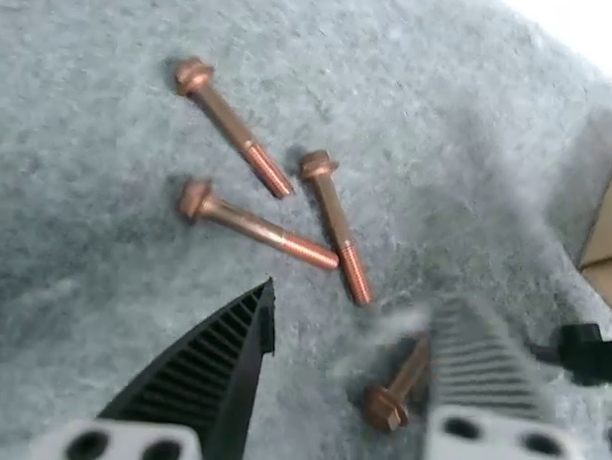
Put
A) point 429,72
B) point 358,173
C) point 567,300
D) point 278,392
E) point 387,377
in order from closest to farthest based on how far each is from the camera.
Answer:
point 278,392 < point 387,377 < point 358,173 < point 567,300 < point 429,72

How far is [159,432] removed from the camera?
0.072 meters

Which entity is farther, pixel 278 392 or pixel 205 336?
pixel 278 392

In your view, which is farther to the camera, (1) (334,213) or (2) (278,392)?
(1) (334,213)

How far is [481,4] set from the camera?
0.350 meters

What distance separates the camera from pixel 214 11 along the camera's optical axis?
0.237m

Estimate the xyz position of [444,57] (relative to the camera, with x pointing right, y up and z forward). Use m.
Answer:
(0.094, 0.118, 0.306)

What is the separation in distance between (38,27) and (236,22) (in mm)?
95

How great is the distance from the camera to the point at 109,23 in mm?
207

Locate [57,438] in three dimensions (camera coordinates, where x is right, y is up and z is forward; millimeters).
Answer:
(-39, -33, 71)

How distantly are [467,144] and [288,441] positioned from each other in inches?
8.14

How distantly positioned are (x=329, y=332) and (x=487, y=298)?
0.100 metres

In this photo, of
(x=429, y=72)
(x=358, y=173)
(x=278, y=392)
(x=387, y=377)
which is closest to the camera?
(x=278, y=392)

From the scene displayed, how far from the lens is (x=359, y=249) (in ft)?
0.720

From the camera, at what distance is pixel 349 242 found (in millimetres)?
208

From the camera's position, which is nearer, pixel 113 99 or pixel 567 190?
pixel 113 99

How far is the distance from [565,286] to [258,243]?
0.645ft

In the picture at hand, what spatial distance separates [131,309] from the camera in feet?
0.543

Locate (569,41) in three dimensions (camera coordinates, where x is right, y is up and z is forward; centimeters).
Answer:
(23.0, 16.4, 38.9)

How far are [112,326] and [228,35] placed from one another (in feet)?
0.519

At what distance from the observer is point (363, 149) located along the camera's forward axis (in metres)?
0.245

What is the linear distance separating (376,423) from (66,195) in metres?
0.152

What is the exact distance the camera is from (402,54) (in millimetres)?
289
